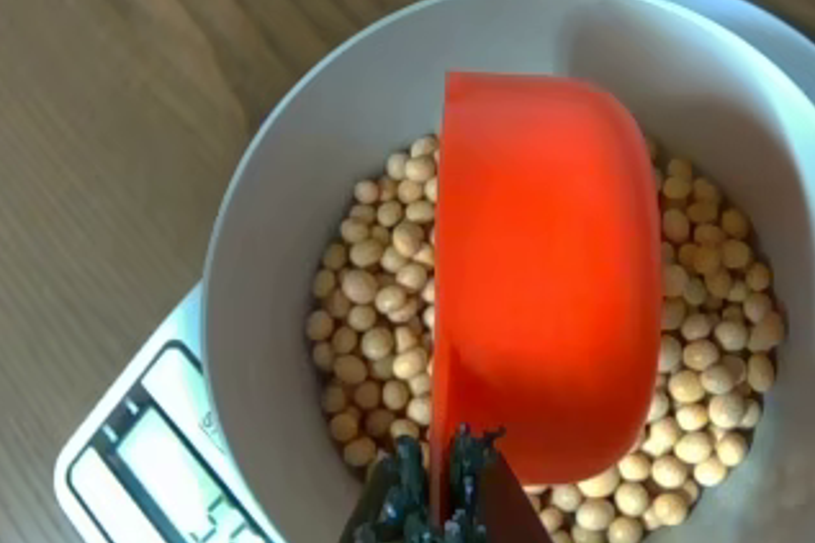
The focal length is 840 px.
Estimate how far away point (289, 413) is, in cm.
16.9
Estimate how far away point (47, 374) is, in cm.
26.2
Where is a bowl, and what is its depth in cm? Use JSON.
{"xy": [713, 99], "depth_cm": 16.2}
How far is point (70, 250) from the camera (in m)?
0.270
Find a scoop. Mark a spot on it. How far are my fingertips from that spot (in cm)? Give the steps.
Where the fingertips would meet: at (414, 528), depth ≈ 9.5 cm
Scoop: at (546, 212), depth ≈ 10.6 cm
Ahead = object depth − fingertip depth = 10.6 − 9.5 = 1.1 cm
Right of the fingertips ≈ 1.7 cm
Down from the fingertips ≈ -3.6 cm
Total distance = √(ahead² + right² + down²) = √(1.1² + 1.7² + (-3.6)²) = 4.1 cm
